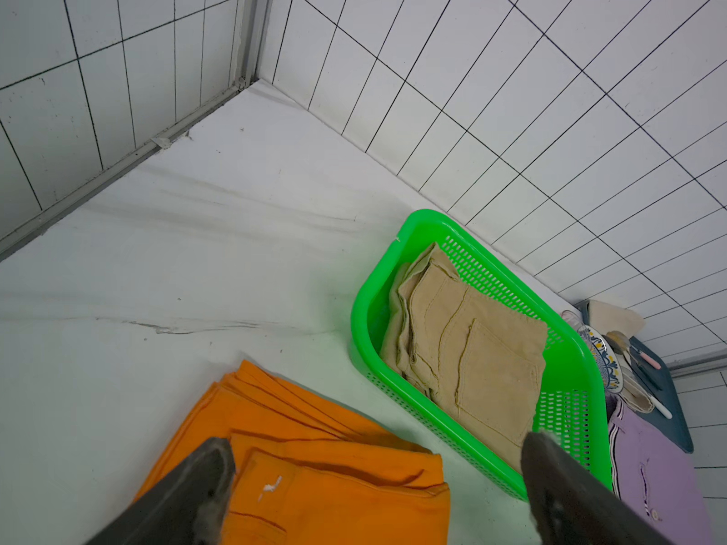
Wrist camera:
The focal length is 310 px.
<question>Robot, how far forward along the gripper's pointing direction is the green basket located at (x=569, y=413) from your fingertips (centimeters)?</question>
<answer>21.5cm</answer>
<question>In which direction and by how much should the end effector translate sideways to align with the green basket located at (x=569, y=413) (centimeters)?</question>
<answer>right 27.8cm</answer>
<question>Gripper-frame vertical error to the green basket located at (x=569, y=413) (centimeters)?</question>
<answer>down 24.8cm</answer>
